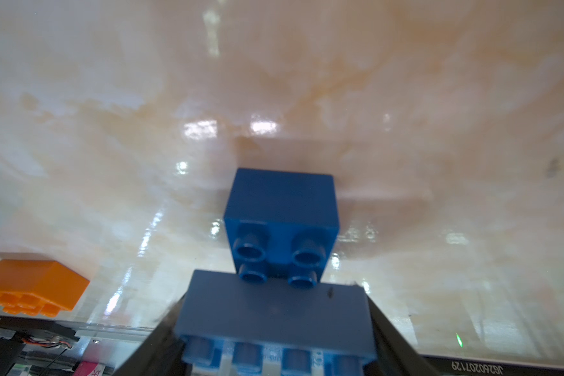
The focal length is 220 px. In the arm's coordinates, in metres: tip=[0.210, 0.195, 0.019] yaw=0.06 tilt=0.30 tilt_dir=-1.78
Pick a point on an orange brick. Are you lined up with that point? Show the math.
Orange brick: pixel (32, 288)
Going straight down, the gripper lands at: (274, 265)
Offset right in the picture: about -0.133 m
Offset up in the picture: about -0.022 m
Picture right, in the arm's axes = (cos(yaw), sin(yaw)) = (cos(0.06), sin(0.06)) = (0.998, 0.060)
Picture up, in the arm's axes = (-sin(yaw), cos(yaw)) = (-0.060, 0.998)
Move = offset right * picture right + offset up * picture up = -0.133 * (0.998, 0.060) + (-0.022) * (-0.060, 0.998) = (-0.131, -0.030) m
New position = tip + move = (0.210, 0.195) + (-0.131, -0.030) = (0.079, 0.165) m
Length of the move = sqrt((-0.131)^2 + (-0.030)^2) = 0.134 m
Lined up (within 0.02 m)? 0.134 >= 0.02, so no
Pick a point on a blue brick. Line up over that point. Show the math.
Blue brick: pixel (298, 195)
Going straight down, the gripper lands at: (274, 265)
Offset right in the picture: about 0.006 m
Offset up in the picture: about 0.058 m
Picture right, in the arm's axes = (cos(yaw), sin(yaw)) = (cos(0.06), sin(0.06)) = (0.998, 0.060)
Picture up, in the arm's axes = (-sin(yaw), cos(yaw)) = (-0.060, 0.998)
Move = offset right * picture right + offset up * picture up = 0.006 * (0.998, 0.060) + 0.058 * (-0.060, 0.998) = (0.003, 0.058) m
New position = tip + move = (0.210, 0.195) + (0.003, 0.058) = (0.213, 0.253) m
Length of the move = sqrt(0.003^2 + 0.058^2) = 0.058 m
Lined up before the move (within 0.02 m)? 0.058 >= 0.02, so no
